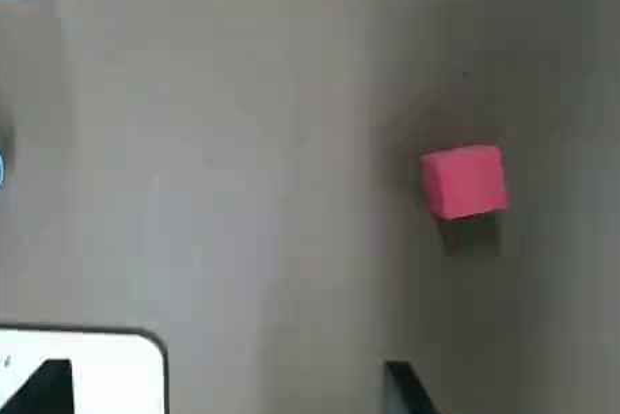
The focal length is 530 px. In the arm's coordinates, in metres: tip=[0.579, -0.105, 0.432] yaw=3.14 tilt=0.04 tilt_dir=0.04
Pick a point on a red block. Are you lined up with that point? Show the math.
Red block: at (466, 185)
Where the gripper would land: (272, 194)
Error right in the image: about 0.190 m
Error up in the image: about 0.016 m
Image right, in the arm's axes = (cos(yaw), sin(yaw)) = (cos(3.14), sin(3.14)) = (-1.000, 0.002)
Image up, in the arm's axes = (-sin(yaw), cos(yaw)) = (-0.002, -1.000)
Move = error right * image right + error up * image up = 0.190 * (-1.000, 0.002) + 0.016 * (-0.002, -1.000) = (-0.190, -0.016) m
Goal = tip + move = (0.579, -0.105) + (-0.190, -0.016) = (0.389, -0.121) m
Length of the move = sqrt((-0.190)^2 + (-0.016)^2) = 0.191 m
Lined up (within 0.02 m)? 0.191 >= 0.02, so no
